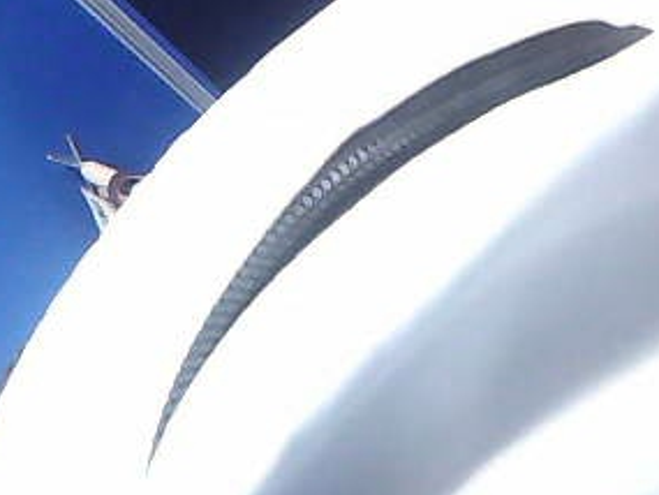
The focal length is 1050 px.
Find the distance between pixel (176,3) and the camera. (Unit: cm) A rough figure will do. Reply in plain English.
Pixel (176,3) sits about 48 centimeters away.
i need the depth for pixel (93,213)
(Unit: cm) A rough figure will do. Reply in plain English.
70 centimeters from the camera.
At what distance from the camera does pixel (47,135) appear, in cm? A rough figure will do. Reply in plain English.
About 68 centimeters from the camera.
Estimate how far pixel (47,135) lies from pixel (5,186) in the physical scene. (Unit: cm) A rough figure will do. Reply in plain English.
My estimate is 5 centimeters.
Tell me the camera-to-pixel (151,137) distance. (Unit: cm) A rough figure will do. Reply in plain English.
Around 74 centimeters.
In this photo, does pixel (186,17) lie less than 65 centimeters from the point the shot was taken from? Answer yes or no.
yes
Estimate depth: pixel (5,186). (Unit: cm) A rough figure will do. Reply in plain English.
It's roughly 66 centimeters from the lens.
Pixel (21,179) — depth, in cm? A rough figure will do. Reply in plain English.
Roughly 67 centimeters from the viewpoint.
